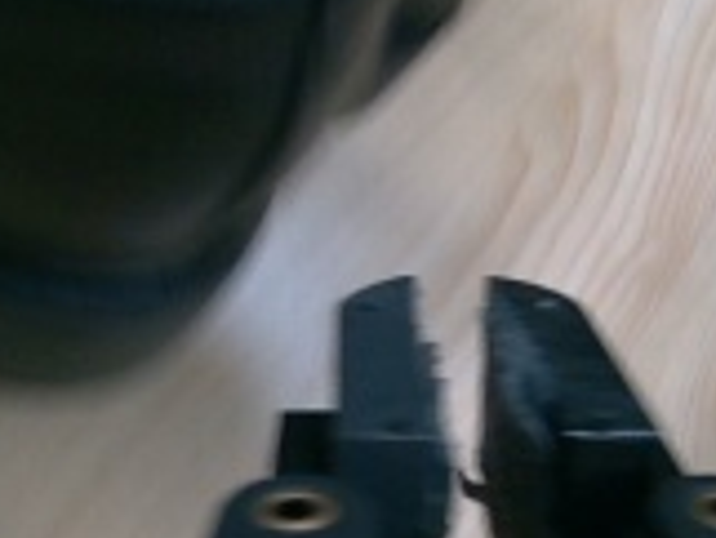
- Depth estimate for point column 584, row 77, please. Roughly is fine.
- about 43 centimeters
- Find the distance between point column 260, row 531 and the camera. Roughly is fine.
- about 7 centimeters
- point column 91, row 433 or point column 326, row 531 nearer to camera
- point column 326, row 531
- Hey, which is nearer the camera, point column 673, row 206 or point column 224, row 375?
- point column 224, row 375
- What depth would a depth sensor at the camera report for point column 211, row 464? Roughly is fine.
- about 27 centimeters
